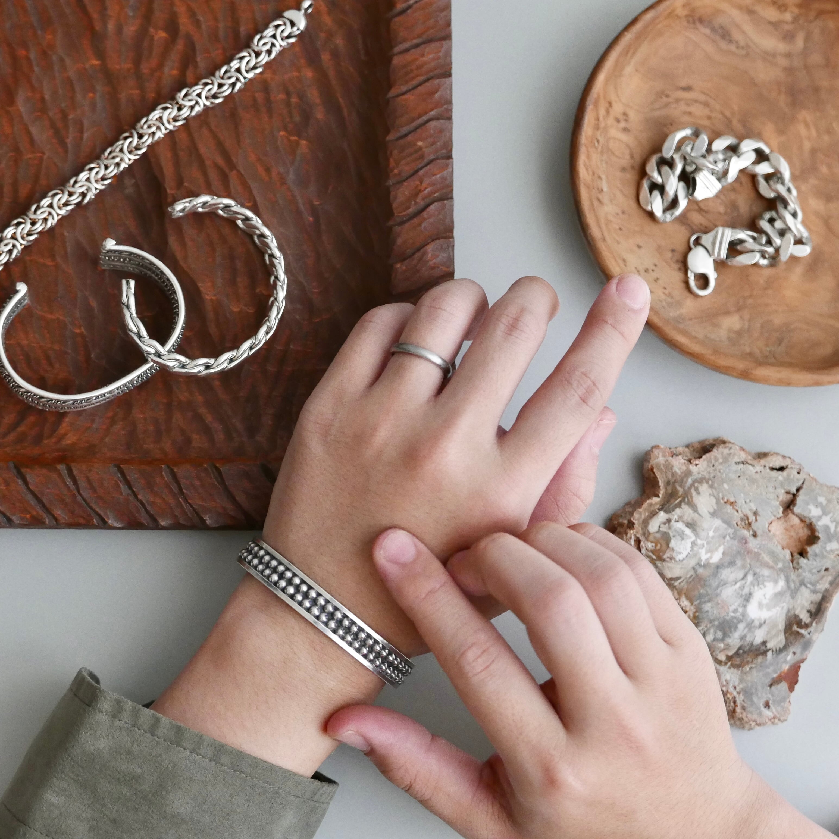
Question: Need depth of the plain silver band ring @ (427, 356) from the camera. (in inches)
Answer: It's about 13.7 in away.

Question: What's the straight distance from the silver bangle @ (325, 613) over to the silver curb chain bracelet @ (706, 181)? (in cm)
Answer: Just about 20.2 cm.

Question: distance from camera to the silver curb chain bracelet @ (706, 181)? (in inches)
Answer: The silver curb chain bracelet @ (706, 181) sits about 16.0 in away.

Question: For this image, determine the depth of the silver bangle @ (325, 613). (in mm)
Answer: Roughly 337 mm.

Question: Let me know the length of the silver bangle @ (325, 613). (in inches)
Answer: I'd say 2.4 in.

